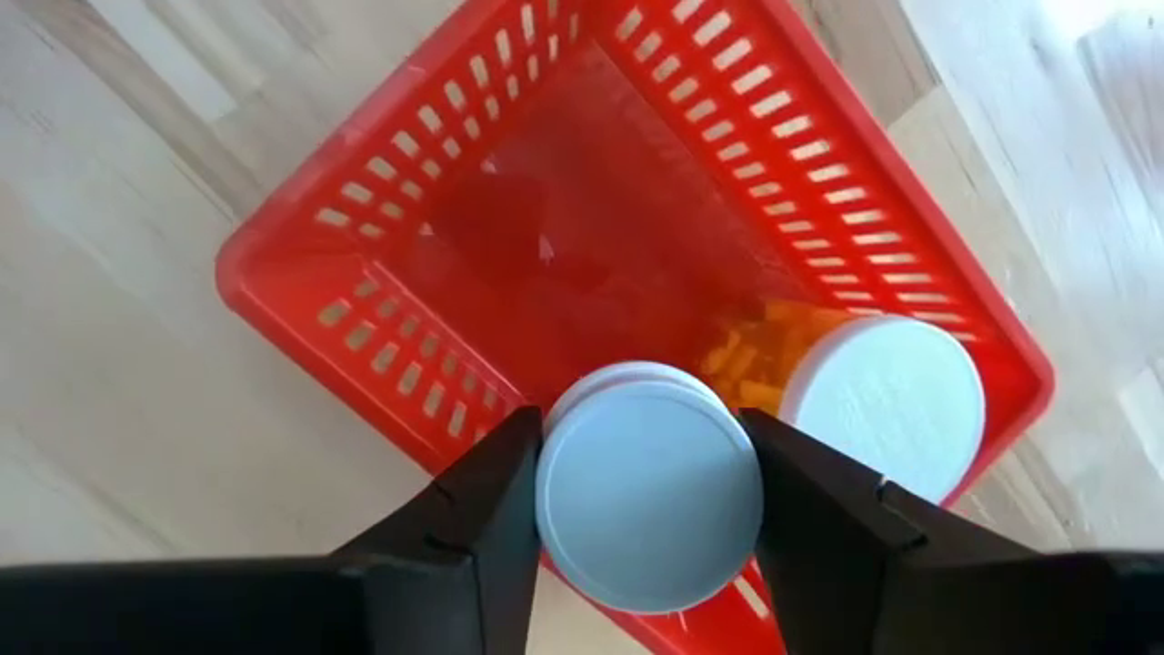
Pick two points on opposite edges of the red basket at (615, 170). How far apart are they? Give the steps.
Physical span ≈ 14.6 cm
Opposite edges: (243, 229), (963, 243)
Span in pixels = √((963 − 243)² + (243 − 229)²) = 720 px
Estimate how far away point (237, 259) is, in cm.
10.6
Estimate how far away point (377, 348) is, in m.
0.131
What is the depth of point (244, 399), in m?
0.163
